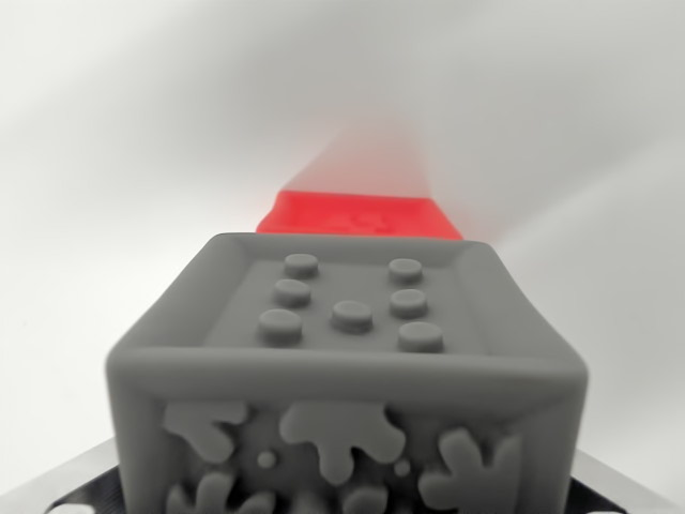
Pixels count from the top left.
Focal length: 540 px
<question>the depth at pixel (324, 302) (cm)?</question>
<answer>8.6 cm.</answer>
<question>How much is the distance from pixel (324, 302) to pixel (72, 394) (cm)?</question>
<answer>17.0 cm.</answer>
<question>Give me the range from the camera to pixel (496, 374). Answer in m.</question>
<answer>0.069 m.</answer>
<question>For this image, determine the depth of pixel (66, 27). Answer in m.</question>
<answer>0.172 m.</answer>
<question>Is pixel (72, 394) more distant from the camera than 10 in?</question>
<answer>No.</answer>
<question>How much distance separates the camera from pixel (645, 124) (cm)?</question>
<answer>17.8 cm.</answer>
